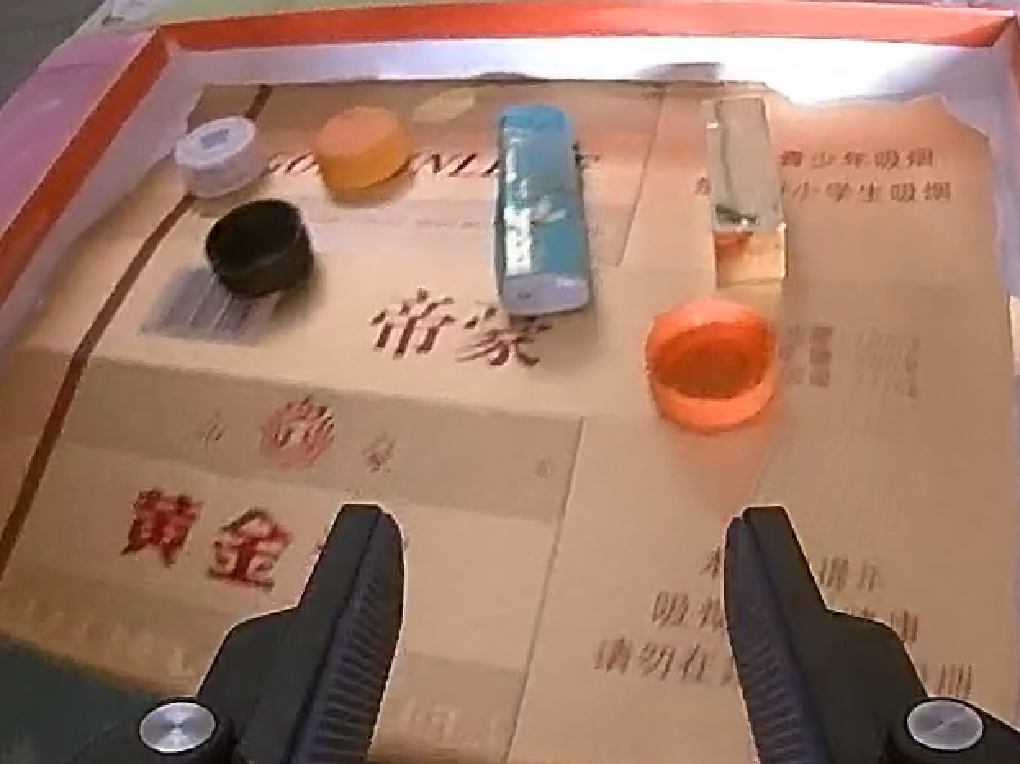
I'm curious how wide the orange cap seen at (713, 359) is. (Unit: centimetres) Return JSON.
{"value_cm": 3.0}
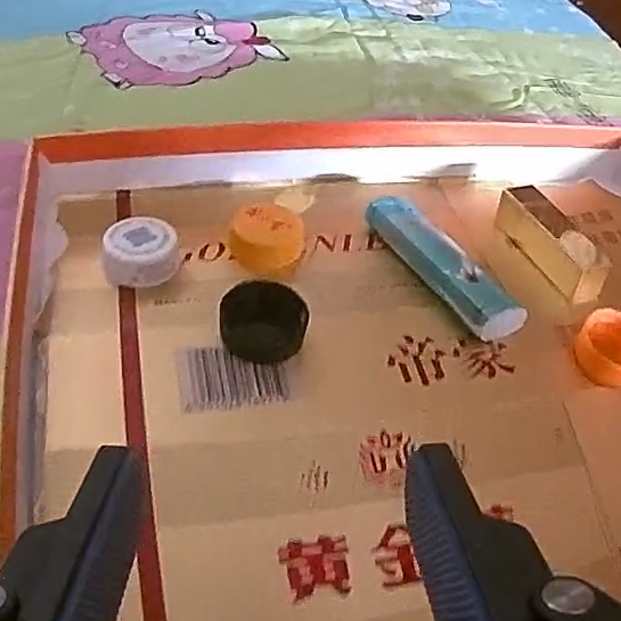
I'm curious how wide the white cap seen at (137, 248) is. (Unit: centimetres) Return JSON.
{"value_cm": 3.0}
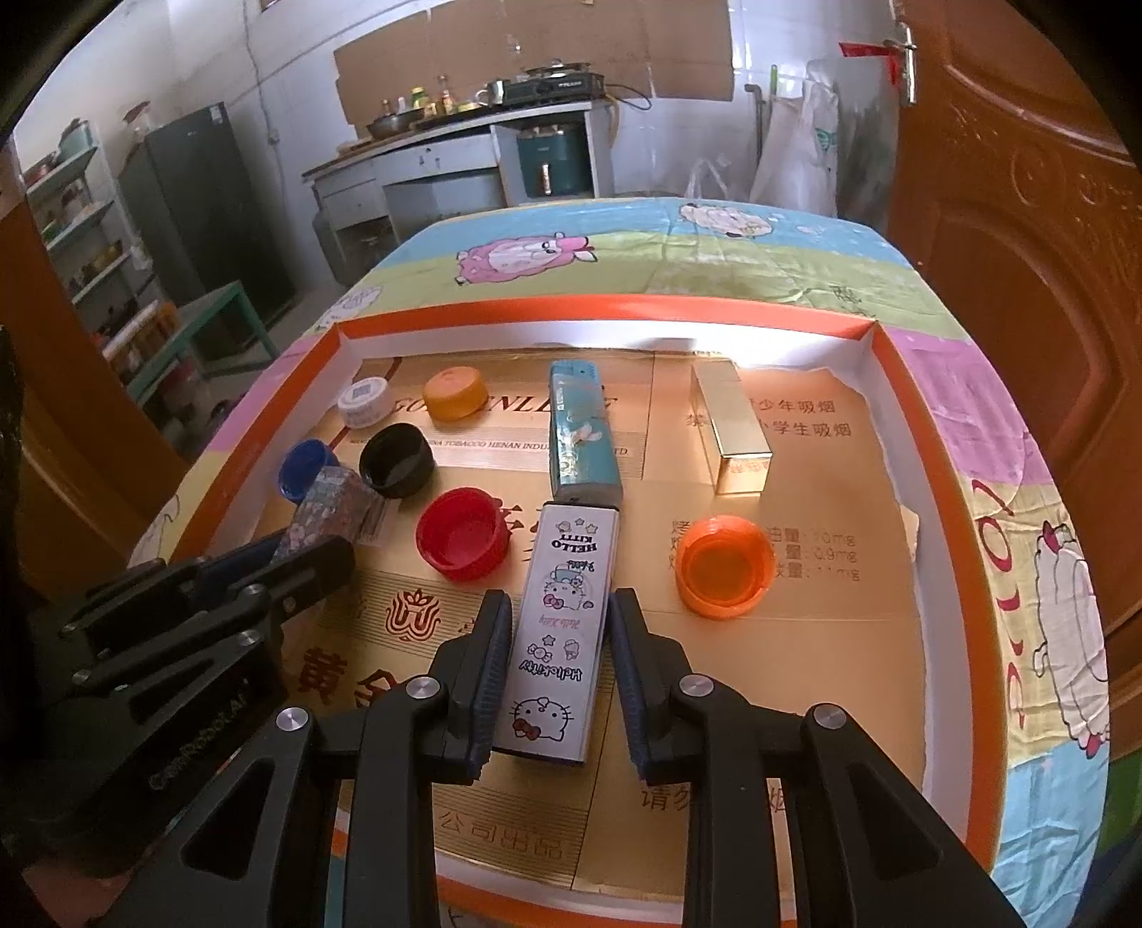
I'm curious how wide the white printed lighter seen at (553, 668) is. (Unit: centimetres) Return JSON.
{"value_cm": 2.3}
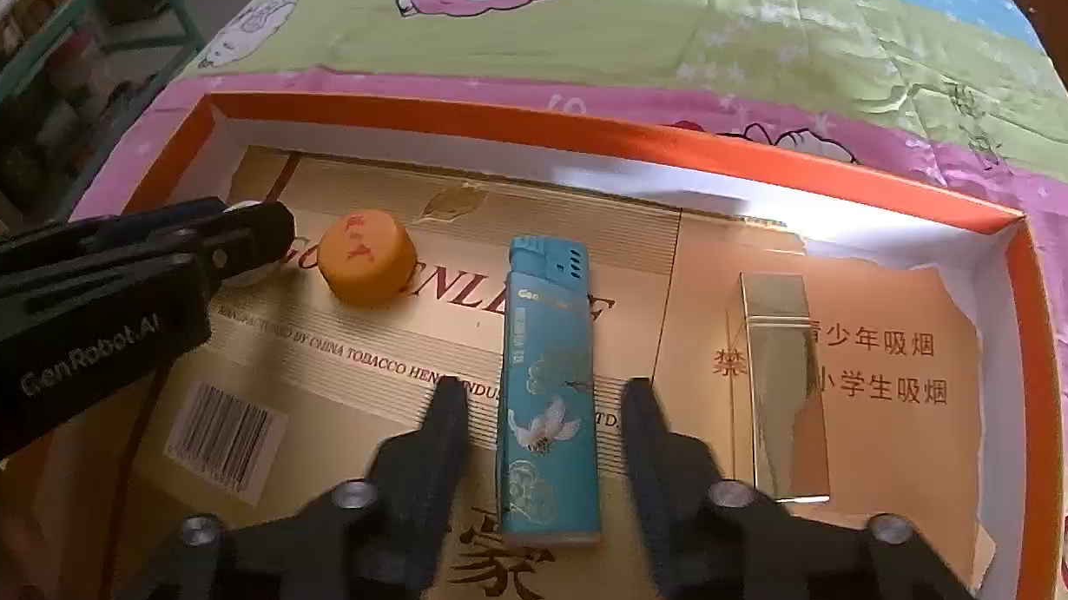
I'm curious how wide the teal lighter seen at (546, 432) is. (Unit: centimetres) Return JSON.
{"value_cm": 2.2}
